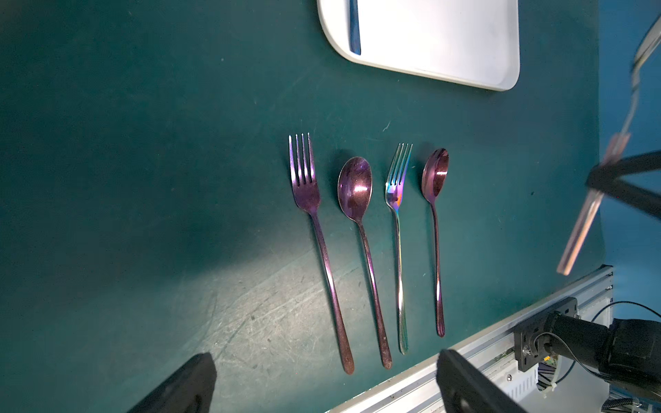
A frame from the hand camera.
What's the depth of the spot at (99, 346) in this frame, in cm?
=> Depth: 14.8 centimetres.
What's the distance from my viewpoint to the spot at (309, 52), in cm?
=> Somewhere near 20.0 centimetres.
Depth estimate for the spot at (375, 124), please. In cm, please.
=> Looks like 23.2 centimetres.
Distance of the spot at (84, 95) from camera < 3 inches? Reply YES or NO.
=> NO.
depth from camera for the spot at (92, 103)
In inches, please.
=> That's 5.6 inches.
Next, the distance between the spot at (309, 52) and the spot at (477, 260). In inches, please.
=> Close to 12.3 inches.
